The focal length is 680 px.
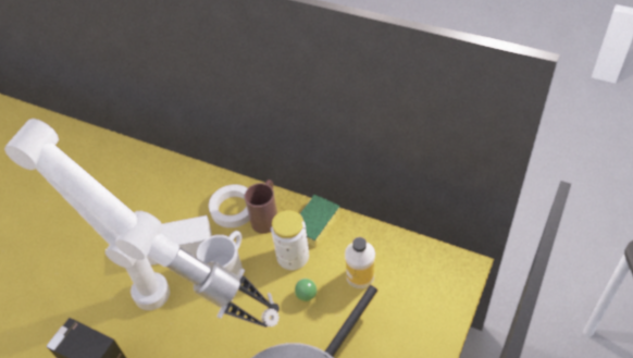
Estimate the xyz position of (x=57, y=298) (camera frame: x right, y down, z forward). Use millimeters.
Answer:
(-579, 267, 1500)

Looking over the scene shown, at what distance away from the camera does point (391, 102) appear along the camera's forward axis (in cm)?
149.5

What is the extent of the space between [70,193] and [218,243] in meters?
0.410

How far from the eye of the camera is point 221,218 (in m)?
1.582

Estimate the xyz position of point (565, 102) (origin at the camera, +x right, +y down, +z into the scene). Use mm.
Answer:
(966, -296, 2642)

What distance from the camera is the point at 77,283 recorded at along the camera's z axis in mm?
1522

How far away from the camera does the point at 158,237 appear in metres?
1.203

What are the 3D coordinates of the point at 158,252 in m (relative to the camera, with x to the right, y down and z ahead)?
(-0.282, 0.132, 1.202)

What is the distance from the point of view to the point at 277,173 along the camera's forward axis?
190.7 centimetres

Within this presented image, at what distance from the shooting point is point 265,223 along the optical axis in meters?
1.544

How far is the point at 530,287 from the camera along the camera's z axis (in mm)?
1109

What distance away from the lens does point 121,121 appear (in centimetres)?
207.2

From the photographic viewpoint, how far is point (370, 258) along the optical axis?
140.1cm
